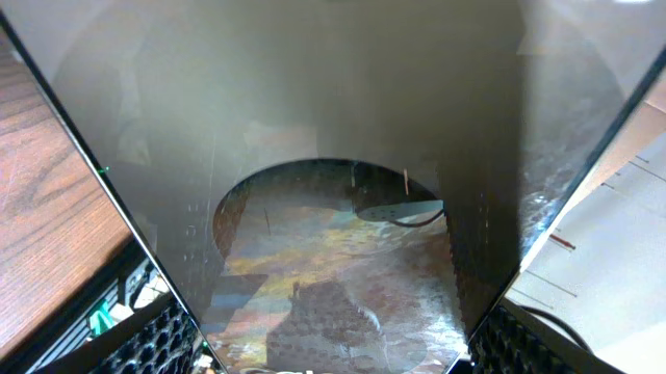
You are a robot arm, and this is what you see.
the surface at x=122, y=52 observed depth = 2.2 in.
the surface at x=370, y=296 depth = 3.3 in.
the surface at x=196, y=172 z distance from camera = 2.6 in.
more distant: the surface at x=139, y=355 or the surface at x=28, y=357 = The surface at x=28, y=357.
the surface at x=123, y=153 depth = 2.6 in.
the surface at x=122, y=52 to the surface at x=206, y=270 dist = 1.9 in.
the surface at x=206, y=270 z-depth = 3.1 in.
